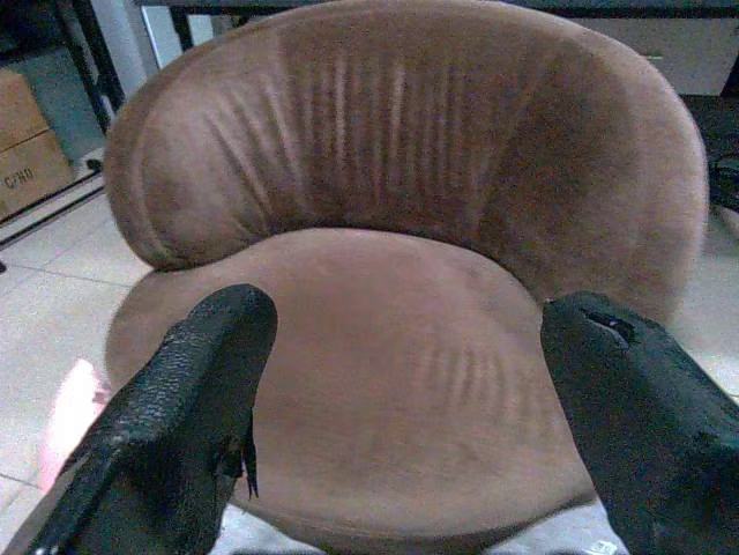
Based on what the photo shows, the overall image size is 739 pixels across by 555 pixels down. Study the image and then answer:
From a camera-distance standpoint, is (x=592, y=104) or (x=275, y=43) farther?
(x=275, y=43)

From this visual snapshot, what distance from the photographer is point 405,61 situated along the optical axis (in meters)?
0.755

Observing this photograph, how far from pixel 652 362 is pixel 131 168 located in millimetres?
772

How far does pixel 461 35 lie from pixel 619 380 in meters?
0.766

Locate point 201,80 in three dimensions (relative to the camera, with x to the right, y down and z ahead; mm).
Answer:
(-275, -312, 750)

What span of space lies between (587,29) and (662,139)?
243mm

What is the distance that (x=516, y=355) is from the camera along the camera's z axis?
23.55 inches

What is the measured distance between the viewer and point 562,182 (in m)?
0.616

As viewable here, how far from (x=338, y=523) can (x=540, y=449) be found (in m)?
0.226

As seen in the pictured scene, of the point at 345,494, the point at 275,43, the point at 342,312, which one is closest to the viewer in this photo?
the point at 345,494

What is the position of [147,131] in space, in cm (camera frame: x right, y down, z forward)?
(-34.2, -21.9, 70.9)

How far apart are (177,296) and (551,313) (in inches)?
27.91

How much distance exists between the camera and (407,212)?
0.825m

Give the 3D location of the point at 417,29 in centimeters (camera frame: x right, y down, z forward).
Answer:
(6.9, -39.3, 75.0)

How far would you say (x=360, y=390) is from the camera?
55.1 centimetres

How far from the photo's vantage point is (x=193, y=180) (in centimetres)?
74.6

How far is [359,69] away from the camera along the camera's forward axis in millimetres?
773

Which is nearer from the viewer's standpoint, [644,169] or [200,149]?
[644,169]

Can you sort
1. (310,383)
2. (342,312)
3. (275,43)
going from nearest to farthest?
1. (310,383)
2. (342,312)
3. (275,43)

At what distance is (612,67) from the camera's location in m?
0.616

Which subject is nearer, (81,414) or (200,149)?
(81,414)

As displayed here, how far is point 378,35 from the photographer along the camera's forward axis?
765 mm

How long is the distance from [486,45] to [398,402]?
540 millimetres
